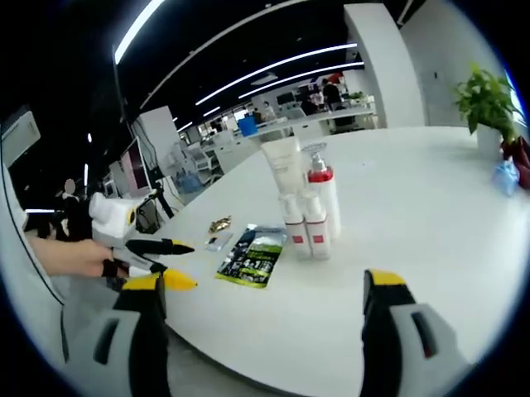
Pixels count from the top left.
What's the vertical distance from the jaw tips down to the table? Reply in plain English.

The drop is 12.0 cm.

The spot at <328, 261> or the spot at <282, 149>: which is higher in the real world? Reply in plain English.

The spot at <282, 149> is higher.

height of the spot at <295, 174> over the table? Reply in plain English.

It's 12.9 cm up.

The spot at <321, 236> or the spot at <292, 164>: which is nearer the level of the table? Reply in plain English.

The spot at <321, 236> is lower.

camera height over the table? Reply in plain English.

It's 22.4 cm up.

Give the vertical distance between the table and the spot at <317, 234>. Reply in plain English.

It's 6.0 cm up.

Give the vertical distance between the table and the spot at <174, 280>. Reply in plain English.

It's 8.9 cm up.

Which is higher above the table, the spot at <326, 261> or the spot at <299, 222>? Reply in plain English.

It's the spot at <299, 222>.

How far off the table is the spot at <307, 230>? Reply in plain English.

Its height is 6.5 cm.

